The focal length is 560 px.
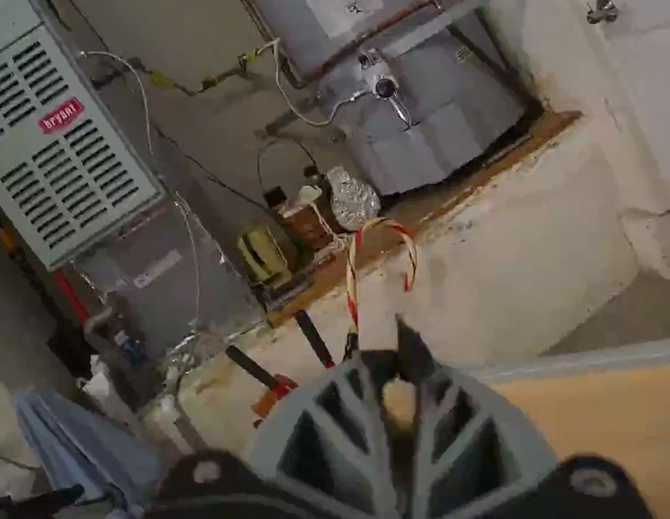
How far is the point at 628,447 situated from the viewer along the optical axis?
35.7cm

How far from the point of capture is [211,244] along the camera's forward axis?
164.5 centimetres

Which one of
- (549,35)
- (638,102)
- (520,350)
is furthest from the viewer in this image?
(520,350)

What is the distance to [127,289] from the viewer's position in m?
1.618

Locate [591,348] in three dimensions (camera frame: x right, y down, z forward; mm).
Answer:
(782, 283, 1627)

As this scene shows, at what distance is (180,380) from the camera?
5.230 ft

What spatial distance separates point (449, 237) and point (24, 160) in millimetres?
1139

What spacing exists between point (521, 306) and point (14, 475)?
5.007ft

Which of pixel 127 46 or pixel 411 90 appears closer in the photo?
pixel 411 90

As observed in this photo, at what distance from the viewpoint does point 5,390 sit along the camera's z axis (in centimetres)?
142.6

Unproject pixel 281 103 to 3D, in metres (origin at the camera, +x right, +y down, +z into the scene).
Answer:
(-0.221, -0.615, 2.154)

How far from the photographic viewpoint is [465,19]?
169.5 cm

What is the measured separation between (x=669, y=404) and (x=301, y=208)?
4.888ft

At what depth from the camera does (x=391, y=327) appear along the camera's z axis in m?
1.580

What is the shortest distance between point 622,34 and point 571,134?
355 mm

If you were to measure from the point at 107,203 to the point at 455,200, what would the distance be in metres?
0.948

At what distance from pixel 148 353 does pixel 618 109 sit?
1551 mm

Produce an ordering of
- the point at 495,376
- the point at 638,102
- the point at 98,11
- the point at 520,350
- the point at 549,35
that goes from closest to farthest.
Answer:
the point at 495,376 → the point at 638,102 → the point at 549,35 → the point at 520,350 → the point at 98,11

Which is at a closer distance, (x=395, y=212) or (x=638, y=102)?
(x=638, y=102)

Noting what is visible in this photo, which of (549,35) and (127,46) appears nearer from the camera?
(549,35)

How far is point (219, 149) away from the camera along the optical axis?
6.974 ft

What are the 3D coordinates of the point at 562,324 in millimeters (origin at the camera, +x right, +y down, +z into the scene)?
(731, 219, 1723)

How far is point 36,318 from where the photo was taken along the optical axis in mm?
1738
